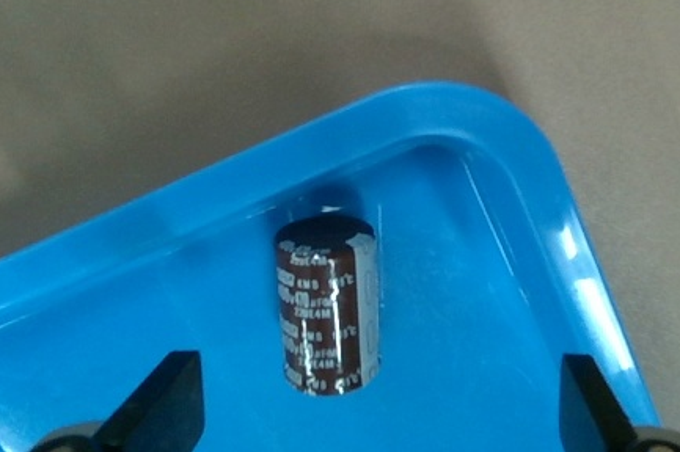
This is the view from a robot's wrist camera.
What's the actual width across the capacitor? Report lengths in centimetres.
Maybe 3 centimeters.
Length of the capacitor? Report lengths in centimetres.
Roughly 5 centimeters at its longest.
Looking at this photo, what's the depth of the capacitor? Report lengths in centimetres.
It's about 17 centimeters away.
